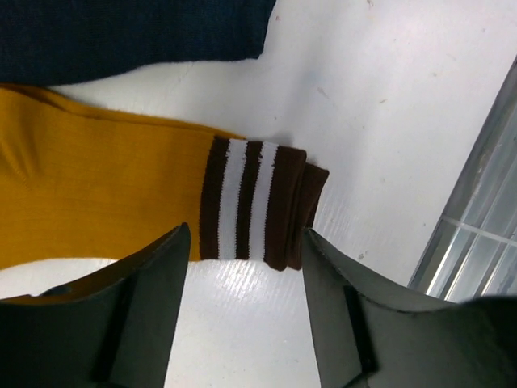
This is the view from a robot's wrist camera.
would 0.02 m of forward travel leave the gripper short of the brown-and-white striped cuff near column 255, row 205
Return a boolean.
True
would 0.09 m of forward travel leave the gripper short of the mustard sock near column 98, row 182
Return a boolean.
False
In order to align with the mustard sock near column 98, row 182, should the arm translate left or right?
left
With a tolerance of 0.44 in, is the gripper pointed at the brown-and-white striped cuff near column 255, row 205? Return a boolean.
False
